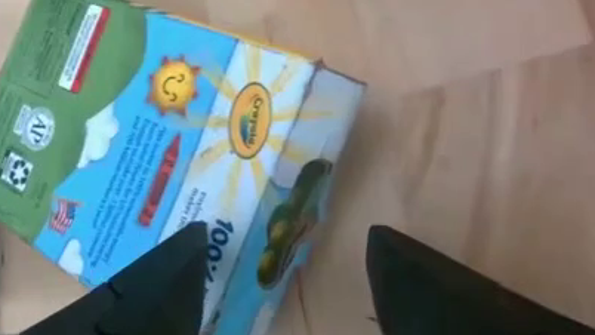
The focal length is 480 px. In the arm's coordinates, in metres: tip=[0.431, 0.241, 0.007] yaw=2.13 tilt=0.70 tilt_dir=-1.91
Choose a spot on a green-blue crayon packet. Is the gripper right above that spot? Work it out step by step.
Green-blue crayon packet: at (169, 200)
Spot straight below the gripper: (296, 242)
Offset right in the picture: about -0.026 m
Offset up in the picture: about 0.010 m
Picture right, in the arm's axes = (cos(yaw), sin(yaw)) = (cos(2.13), sin(2.13)) = (-0.531, 0.848)
Picture up, in the arm's axes = (-sin(yaw), cos(yaw)) = (-0.848, -0.531)
Move = offset right * picture right + offset up * picture up = -0.026 * (-0.531, 0.848) + 0.010 * (-0.848, -0.531) = (0.005, -0.027) m
Goal = tip + move = (0.431, 0.241) + (0.005, -0.027) = (0.436, 0.214) m
Distance to move = sqrt(0.005^2 + (-0.027)^2) = 0.027 m
Lined up (within 0.02 m)? 0.027 >= 0.02, so no
